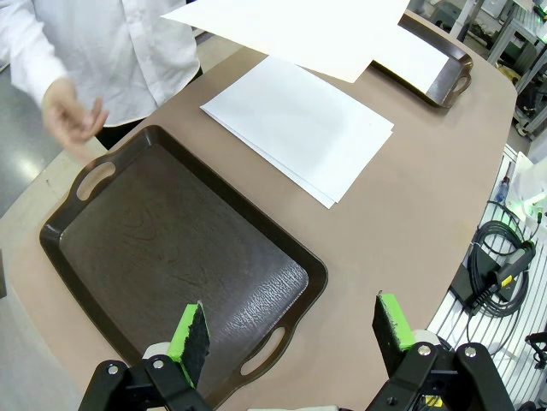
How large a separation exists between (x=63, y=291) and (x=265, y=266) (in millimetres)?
329

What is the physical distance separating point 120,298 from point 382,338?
402 millimetres

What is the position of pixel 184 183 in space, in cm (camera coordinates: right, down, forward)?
(-13.9, -3.9, 47.8)

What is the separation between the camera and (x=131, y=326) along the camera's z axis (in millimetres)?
390

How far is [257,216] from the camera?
0.445 m

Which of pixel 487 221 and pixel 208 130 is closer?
pixel 208 130

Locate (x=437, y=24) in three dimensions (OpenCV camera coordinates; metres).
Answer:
(1.229, -1.360, 1.774)

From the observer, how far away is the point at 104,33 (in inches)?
17.31

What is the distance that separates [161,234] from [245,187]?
0.151 metres

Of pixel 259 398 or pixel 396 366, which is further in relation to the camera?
pixel 259 398

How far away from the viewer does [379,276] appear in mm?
442

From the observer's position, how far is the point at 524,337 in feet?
1.756

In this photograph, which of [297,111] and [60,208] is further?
[297,111]

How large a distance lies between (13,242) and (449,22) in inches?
124.57

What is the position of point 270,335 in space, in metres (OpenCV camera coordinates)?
(-0.002, 0.173, 0.398)

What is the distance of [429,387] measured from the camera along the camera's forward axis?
0.087 meters

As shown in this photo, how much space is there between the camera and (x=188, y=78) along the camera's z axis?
69.2cm

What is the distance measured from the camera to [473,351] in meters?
0.084

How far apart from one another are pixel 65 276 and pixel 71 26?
1.382 ft

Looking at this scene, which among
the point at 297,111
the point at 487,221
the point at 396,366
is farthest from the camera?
the point at 487,221

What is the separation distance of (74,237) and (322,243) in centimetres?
40.0

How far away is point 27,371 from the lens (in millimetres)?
1045

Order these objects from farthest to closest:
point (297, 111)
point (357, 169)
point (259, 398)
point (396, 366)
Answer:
point (297, 111)
point (357, 169)
point (259, 398)
point (396, 366)
